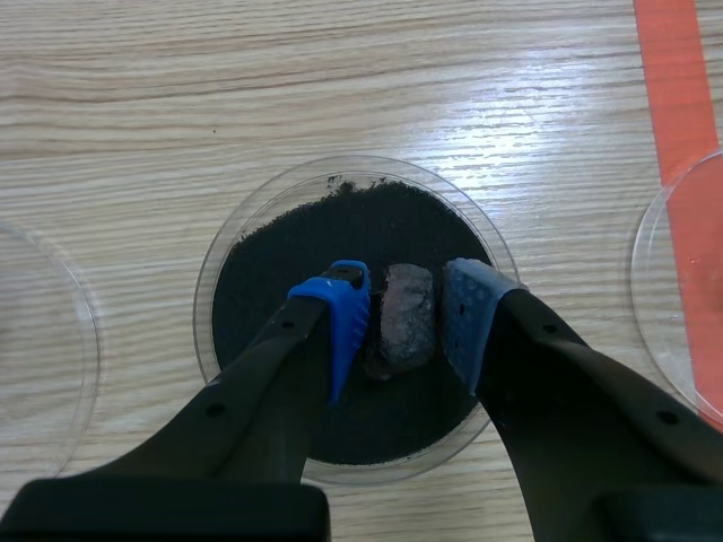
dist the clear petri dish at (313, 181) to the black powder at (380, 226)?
Approx. 2.5 centimeters.

